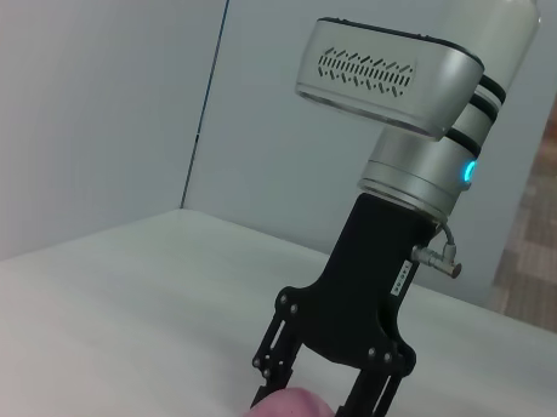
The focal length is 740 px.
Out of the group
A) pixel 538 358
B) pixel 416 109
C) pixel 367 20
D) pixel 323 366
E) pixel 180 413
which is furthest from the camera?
pixel 367 20

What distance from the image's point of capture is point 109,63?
68.6 centimetres

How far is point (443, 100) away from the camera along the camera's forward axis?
1.098ft

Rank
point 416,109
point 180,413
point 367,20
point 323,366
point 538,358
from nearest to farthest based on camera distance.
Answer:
1. point 416,109
2. point 180,413
3. point 323,366
4. point 538,358
5. point 367,20

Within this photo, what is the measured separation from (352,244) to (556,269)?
12.354 feet

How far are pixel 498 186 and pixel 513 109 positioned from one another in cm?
8.5

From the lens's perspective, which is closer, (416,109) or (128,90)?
(416,109)

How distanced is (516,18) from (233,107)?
0.54 metres

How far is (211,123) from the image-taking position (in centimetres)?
89.4

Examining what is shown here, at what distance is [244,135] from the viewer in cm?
88.7

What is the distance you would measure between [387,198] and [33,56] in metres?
0.35

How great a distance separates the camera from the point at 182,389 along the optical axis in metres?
0.49

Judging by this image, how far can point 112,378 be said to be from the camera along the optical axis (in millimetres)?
482

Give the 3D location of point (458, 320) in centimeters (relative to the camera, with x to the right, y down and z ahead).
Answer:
(18.0, 11.3, 75.1)

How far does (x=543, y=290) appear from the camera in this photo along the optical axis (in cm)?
347.4

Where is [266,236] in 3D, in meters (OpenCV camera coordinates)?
(-0.014, 0.034, 0.873)

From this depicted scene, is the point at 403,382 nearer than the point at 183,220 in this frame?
Yes

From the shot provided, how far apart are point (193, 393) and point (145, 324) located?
0.328ft

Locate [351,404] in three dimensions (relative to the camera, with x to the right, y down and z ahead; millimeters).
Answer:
(37, 99, 380)

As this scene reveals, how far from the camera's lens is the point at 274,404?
409 millimetres

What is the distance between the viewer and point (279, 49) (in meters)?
0.86

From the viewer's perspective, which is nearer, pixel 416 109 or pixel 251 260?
pixel 416 109

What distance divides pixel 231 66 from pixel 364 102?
1.801 feet
